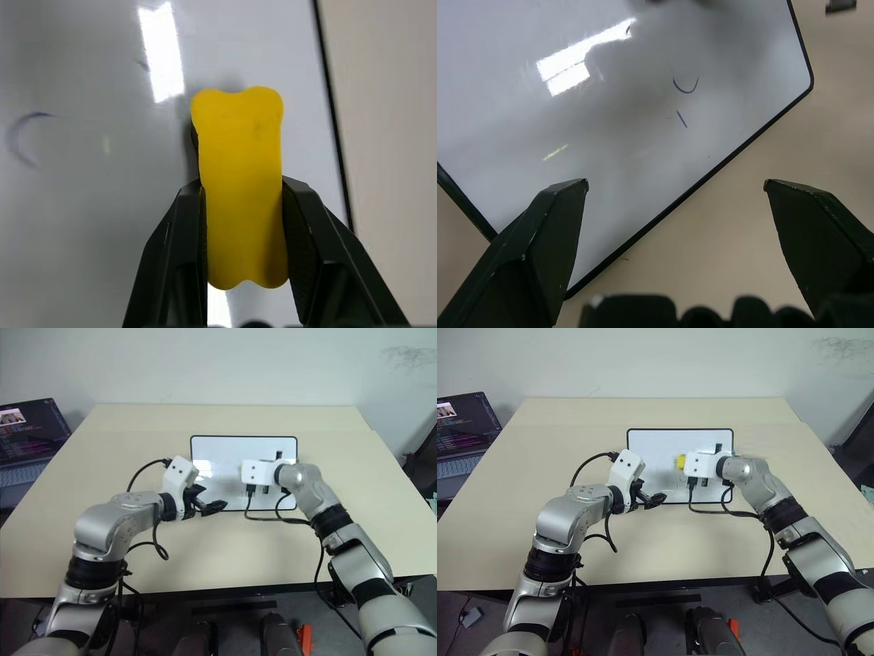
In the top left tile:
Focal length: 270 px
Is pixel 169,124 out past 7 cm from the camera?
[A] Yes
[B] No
A
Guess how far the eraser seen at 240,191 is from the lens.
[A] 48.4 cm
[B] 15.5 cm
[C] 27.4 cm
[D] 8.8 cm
D
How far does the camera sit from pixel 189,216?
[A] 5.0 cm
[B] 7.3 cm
B
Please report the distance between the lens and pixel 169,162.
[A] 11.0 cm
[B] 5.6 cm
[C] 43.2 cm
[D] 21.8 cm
A
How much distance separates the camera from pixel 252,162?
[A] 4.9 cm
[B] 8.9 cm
B
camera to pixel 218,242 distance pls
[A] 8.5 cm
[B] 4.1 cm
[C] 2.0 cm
A
